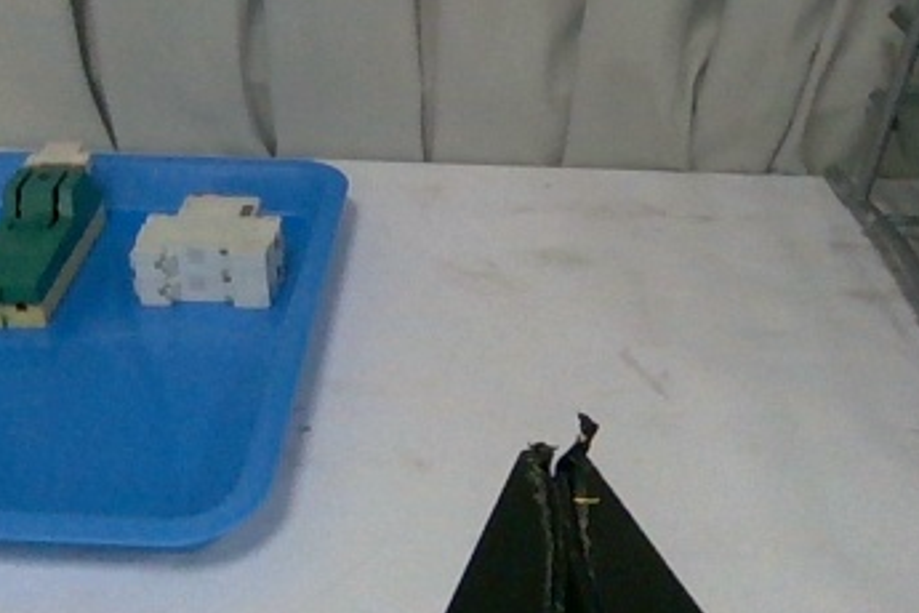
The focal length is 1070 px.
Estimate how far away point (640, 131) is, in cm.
72.4
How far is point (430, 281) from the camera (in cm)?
61.9
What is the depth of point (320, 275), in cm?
58.4
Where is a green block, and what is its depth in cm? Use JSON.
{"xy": [35, 251], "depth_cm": 59.2}
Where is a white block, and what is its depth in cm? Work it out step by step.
Location: (209, 254)
Edges: (131, 251), (283, 251)
Apparent size = 283 - 131 = 152 px
Actual size ~ 8.2 cm
Depth = focal length * actual size / apparent size = 1070 * 8.2 / 152 = 57.7 cm
